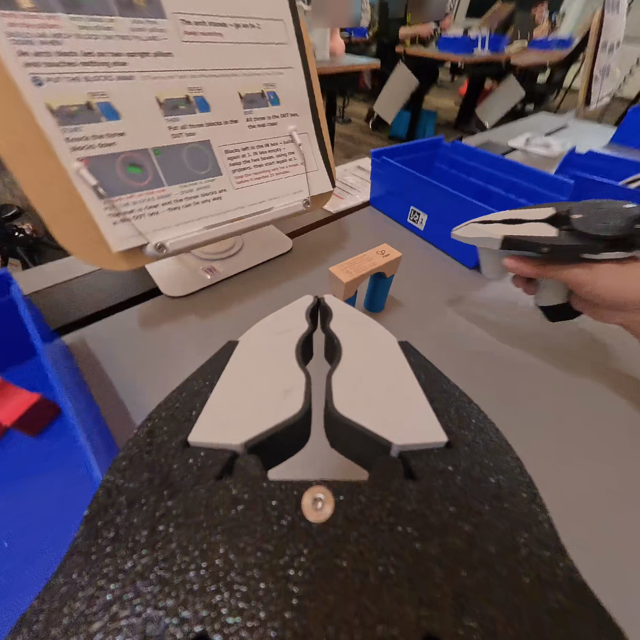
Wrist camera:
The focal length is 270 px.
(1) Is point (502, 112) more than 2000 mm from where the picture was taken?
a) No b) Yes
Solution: b
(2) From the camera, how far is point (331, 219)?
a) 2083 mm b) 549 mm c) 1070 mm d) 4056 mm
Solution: b
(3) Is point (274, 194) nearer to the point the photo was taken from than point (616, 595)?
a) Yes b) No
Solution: b
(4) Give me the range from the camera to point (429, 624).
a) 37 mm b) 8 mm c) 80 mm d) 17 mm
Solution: a
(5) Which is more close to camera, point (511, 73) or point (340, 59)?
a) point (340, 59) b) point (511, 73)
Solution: a
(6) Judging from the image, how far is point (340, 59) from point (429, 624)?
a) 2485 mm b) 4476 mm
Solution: a
